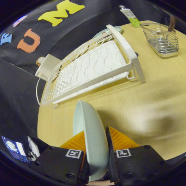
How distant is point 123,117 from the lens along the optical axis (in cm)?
17.6

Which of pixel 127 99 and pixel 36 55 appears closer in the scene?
pixel 127 99

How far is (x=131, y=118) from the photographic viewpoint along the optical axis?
16.3cm

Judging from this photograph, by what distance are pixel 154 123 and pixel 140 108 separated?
51 millimetres

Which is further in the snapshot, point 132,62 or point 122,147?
point 132,62

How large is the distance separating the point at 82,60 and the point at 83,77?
13.9cm

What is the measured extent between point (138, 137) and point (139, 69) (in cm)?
16.1

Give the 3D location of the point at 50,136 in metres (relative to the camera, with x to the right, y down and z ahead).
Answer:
(-0.250, 0.279, 0.368)

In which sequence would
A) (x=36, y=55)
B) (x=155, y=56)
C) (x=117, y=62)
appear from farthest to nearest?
(x=36, y=55)
(x=117, y=62)
(x=155, y=56)

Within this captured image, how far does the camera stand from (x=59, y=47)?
65.2cm

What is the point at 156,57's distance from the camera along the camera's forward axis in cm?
16.6

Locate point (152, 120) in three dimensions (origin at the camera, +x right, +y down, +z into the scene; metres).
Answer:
(0.121, 0.066, 0.129)

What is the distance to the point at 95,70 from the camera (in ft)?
0.98

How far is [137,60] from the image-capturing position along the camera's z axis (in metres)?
0.11

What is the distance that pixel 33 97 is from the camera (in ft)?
2.79

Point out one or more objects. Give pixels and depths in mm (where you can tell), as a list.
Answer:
- pale green plate (88,129)
- wooden table (164,98): 128 mm
- white box (47,66): 491 mm
- brown spoon handle (172,24)
- white dish rack (92,69): 314 mm
- wire basket (160,41)

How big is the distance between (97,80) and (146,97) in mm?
118

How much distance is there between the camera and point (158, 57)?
16.1cm
